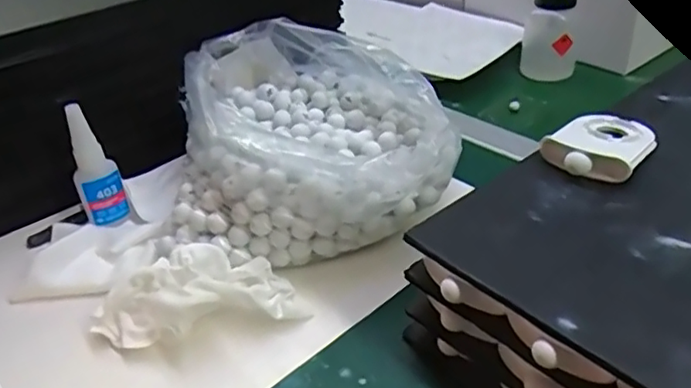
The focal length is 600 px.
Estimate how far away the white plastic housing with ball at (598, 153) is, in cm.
40.3
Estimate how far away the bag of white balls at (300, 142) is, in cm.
50.7
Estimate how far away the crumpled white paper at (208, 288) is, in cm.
40.4
